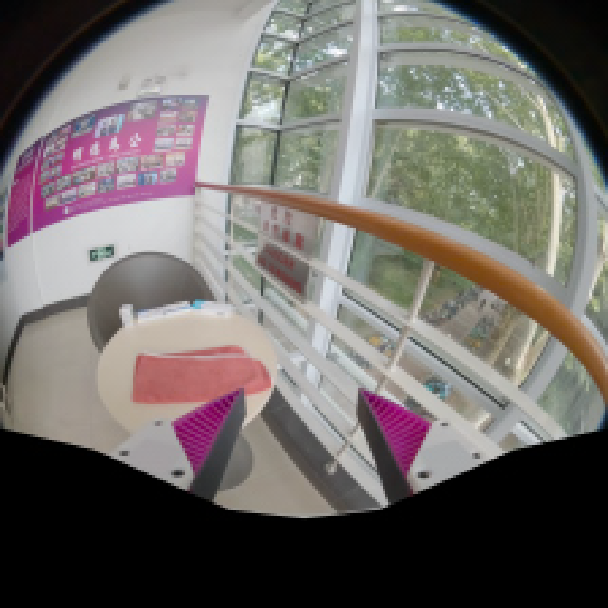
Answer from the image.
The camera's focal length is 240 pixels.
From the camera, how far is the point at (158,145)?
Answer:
Approximately 5.3 ft
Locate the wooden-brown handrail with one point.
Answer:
(408,234)
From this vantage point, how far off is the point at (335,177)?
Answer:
Approximately 5.1 ft
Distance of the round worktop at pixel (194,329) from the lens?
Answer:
Approximately 2.5 ft
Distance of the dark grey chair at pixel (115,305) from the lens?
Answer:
Approximately 3.5 ft
